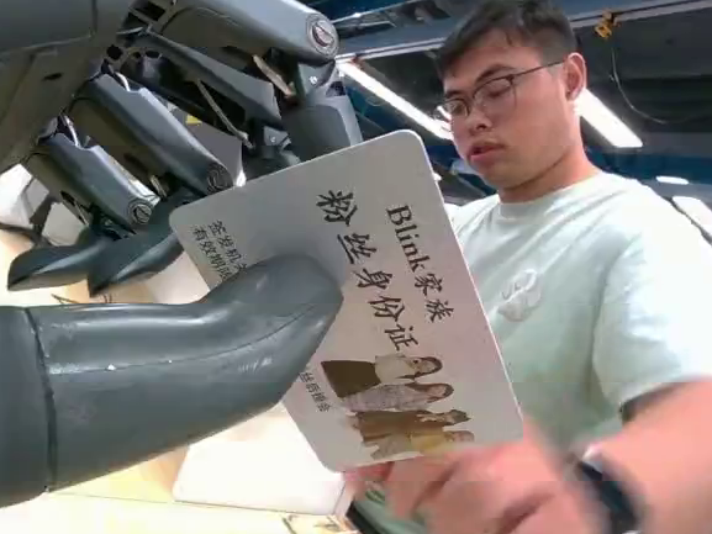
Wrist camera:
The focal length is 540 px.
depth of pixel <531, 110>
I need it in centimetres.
66.7 cm

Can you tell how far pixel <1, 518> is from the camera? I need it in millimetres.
341 mm

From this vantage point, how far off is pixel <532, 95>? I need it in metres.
0.660 m

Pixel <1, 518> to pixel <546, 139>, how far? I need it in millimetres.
674 mm

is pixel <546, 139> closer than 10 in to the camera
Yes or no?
No

